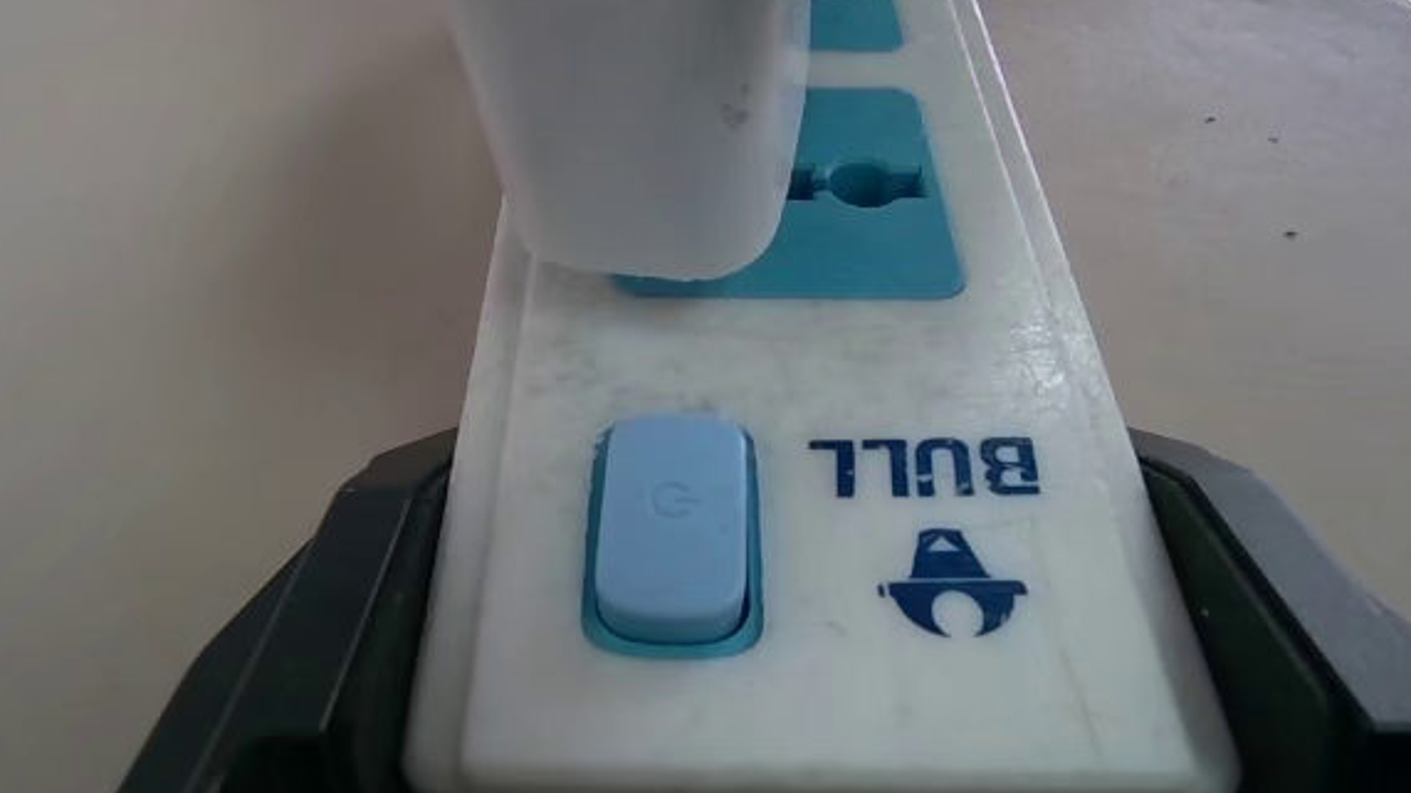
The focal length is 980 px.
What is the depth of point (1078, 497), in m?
0.080
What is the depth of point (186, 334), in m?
0.134
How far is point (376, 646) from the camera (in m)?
0.067
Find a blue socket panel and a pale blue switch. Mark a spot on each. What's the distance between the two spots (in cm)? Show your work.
Blue socket panel: at (871, 208), depth ≈ 10.3 cm
Pale blue switch: at (670, 532), depth ≈ 7.4 cm
Difference in the image plane ≈ 3.6 cm
Depth difference = 10.3 - 7.4 = 2.9 cm
Distance = √(difference in the image plane² + depth difference²) = √(3.6² + 2.9²) = 4.6 cm
